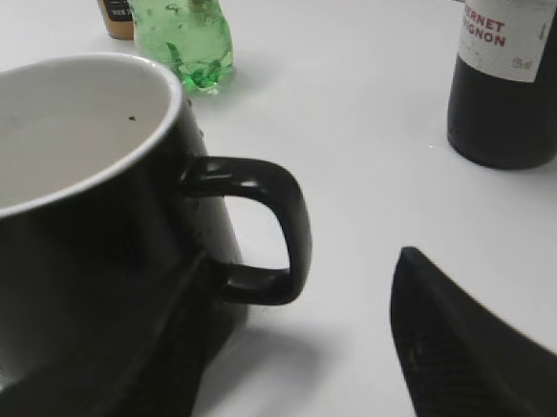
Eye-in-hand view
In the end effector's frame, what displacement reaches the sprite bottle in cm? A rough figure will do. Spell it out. Left seven centimetres, up five centimetres and forward twenty centimetres.
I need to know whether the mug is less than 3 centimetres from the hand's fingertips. No.
